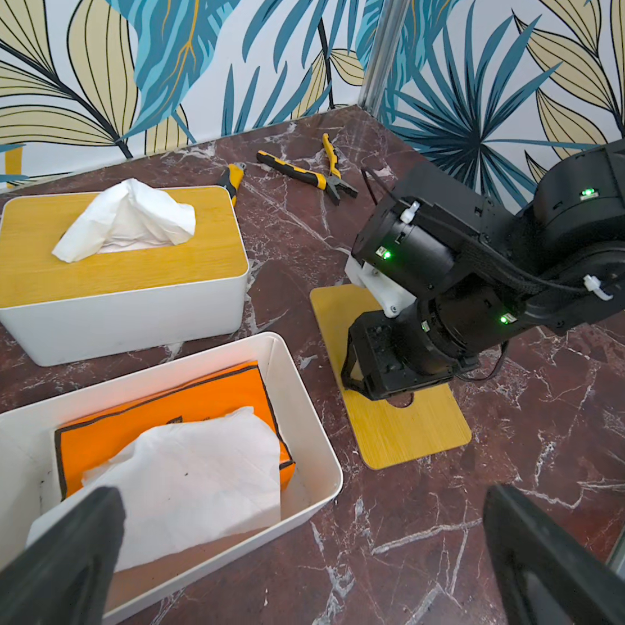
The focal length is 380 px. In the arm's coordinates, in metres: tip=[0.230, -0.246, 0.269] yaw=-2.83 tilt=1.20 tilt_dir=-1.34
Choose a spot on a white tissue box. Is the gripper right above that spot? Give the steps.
White tissue box: pixel (16, 450)
Where the gripper would land: (234, 596)
Error right in the picture ≈ -0.160 m
Error up in the picture ≈ 0.068 m
Picture right, in the arm's axes = (cos(yaw), sin(yaw)) = (cos(-2.83), sin(-2.83)) = (-0.952, -0.307)
Picture up, in the arm's axes = (-sin(yaw), cos(yaw)) = (0.307, -0.952)
Move = error right × picture right + error up × picture up = -0.160 × (-0.952, -0.307) + 0.068 × (0.307, -0.952) = (0.173, -0.016) m
Target = tip + move = (0.230, -0.246) + (0.173, -0.016) = (0.403, -0.262) m
Length of the move = √(0.173² + (-0.016)²) = 0.174 m
Lined up (within 0.02 m)? 0.174 ≥ 0.02, so no
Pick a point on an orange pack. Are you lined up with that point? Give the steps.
Orange pack: pixel (95, 436)
Where the gripper would land: (234, 596)
Error right in the picture ≈ -0.111 m
Error up in the picture ≈ 0.078 m
Picture right, in the arm's axes = (cos(yaw), sin(yaw)) = (cos(-2.83), sin(-2.83)) = (-0.952, -0.307)
Picture up, in the arm's axes = (-sin(yaw), cos(yaw)) = (0.307, -0.952)
Move = error right × picture right + error up × picture up = -0.111 × (-0.952, -0.307) + 0.078 × (0.307, -0.952) = (0.130, -0.040) m
Target = tip + move = (0.230, -0.246) + (0.130, -0.040) = (0.360, -0.286) m
Length of the move = √(0.130² + (-0.040)²) = 0.136 m
Lined up (within 0.02 m)? 0.136 ≥ 0.02, so no
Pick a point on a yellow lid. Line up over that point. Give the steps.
Yellow lid: pixel (31, 277)
Where the gripper would land: (234, 596)
Error right in the picture ≈ -0.195 m
Error up in the picture ≈ 0.189 m
Picture right, in the arm's axes = (cos(yaw), sin(yaw)) = (cos(-2.83), sin(-2.83)) = (-0.952, -0.307)
Picture up, in the arm's axes = (-sin(yaw), cos(yaw)) = (0.307, -0.952)
Move = error right × picture right + error up × picture up = -0.195 × (-0.952, -0.307) + 0.189 × (0.307, -0.952) = (0.244, -0.120) m
Target = tip + move = (0.230, -0.246) + (0.244, -0.120) = (0.474, -0.366) m
Length of the move = √(0.244² + (-0.120)²) = 0.272 m
Lined up before the move (within 0.02 m)? 0.272 ≥ 0.02, so no
